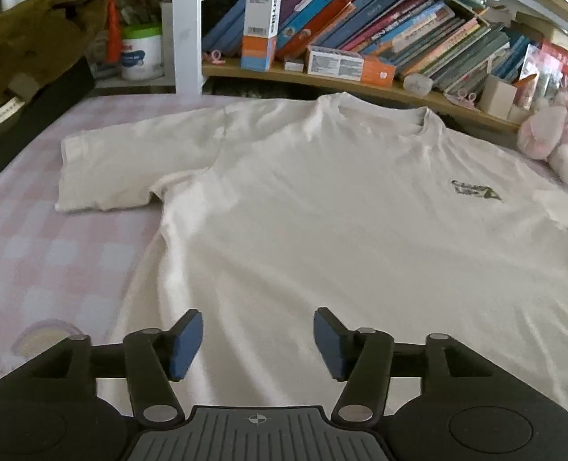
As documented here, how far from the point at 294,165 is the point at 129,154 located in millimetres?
180

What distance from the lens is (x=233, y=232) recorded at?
0.27 meters

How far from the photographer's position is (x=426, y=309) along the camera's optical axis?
230 millimetres

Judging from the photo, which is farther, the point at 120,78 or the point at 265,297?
the point at 120,78

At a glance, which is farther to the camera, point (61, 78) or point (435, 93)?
point (435, 93)

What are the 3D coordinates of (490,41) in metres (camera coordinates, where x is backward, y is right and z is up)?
(-0.466, 0.397, 0.355)

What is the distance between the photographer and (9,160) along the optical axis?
1.004 feet

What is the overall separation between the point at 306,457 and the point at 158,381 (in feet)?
0.13

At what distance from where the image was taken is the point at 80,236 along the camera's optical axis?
0.790ft

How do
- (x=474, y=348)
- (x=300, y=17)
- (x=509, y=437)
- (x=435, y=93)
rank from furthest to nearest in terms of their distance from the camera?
(x=435, y=93) → (x=300, y=17) → (x=474, y=348) → (x=509, y=437)

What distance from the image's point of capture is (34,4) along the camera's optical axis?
280 millimetres

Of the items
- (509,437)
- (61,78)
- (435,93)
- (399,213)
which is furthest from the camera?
(435,93)

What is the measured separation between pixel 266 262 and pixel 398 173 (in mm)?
206

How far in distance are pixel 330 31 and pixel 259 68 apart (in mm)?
147

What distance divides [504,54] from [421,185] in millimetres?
421

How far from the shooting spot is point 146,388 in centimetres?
6.5

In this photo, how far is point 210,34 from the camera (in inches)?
19.20

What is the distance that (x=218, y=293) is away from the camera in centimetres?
22.0

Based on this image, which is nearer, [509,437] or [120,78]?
[509,437]

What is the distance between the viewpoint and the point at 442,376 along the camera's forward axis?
7.1 centimetres

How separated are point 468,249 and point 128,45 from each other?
1.903 feet

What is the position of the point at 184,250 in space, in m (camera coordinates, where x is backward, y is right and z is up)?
(-0.245, -0.075, -0.015)

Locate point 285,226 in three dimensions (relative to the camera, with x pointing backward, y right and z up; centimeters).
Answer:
(-27.8, 0.1, 0.4)
